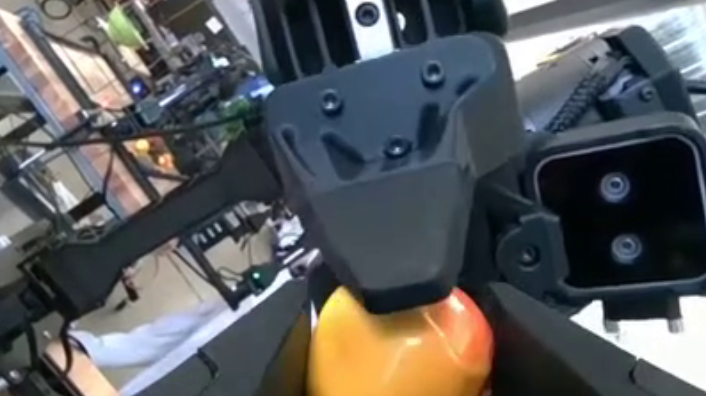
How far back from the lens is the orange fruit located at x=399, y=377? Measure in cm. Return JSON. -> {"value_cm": 8.8}
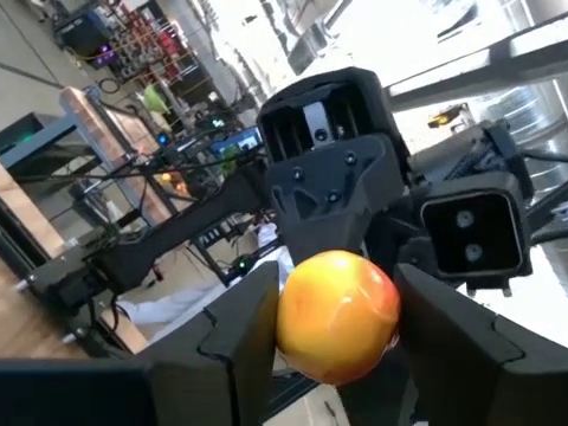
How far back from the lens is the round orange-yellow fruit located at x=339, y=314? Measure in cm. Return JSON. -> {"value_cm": 8.7}
